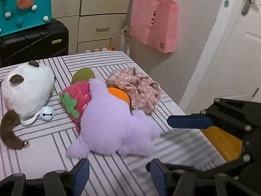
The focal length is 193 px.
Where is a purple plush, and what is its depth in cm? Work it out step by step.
Location: (113, 129)
Edge pixels: (81, 117), (154, 140)
Span in the image = √((154 - 81)² + (140 - 117)²) = 77 px
Physical span ≈ 9.8 cm
Distance = focal length · physical span / span in the image = 193 · 9.8 / 77 = 24.6 cm
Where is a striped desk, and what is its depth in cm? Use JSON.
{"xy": [18, 162], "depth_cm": 21.0}
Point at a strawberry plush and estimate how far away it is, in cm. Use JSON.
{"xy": [76, 96], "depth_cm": 25.3}
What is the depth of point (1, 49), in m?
0.680
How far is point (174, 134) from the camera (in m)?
0.289
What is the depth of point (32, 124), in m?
0.255
